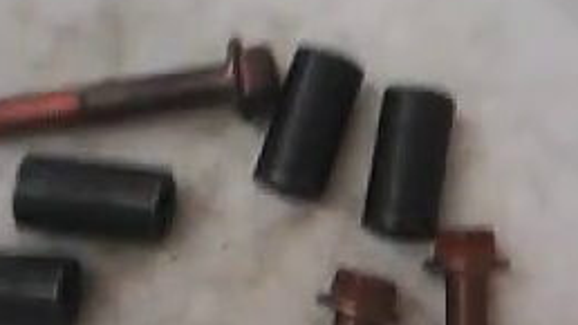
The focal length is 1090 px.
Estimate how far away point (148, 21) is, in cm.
27.6
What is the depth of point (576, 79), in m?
0.27
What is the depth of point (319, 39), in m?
0.28
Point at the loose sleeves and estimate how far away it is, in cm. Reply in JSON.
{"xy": [92, 196], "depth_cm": 25.3}
